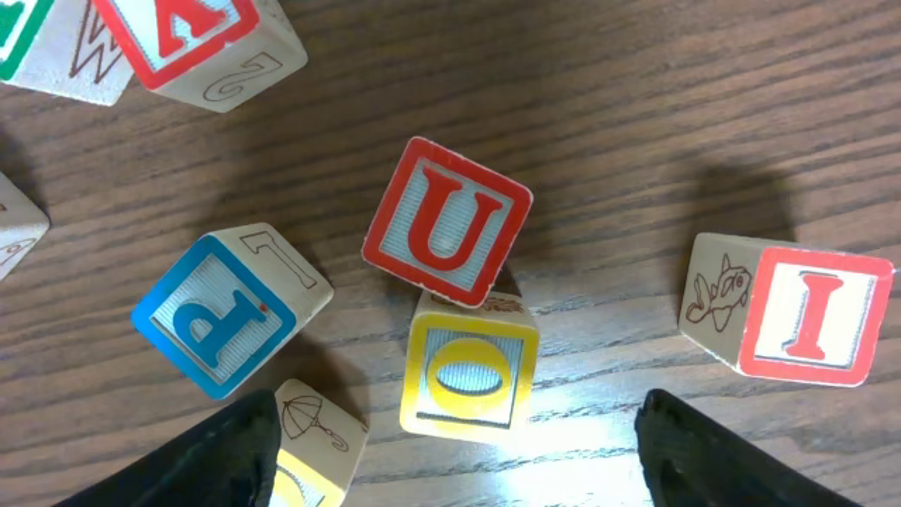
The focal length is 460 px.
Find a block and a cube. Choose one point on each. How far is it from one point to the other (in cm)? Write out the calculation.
Block: pixel (783, 302), depth ~ 10.1 cm
Cube: pixel (452, 211), depth ~ 10.0 cm
Difference in the image plane ~ 7.6 cm
Depth difference = 10.1 - 10.0 = 0.1 cm
Total distance = sqrt(difference in the image plane**2 + depth difference**2) = sqrt(7.6**2 + 0.1**2) = 7.6 cm
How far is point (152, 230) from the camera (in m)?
0.133
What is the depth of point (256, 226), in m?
0.124
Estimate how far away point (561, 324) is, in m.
0.134
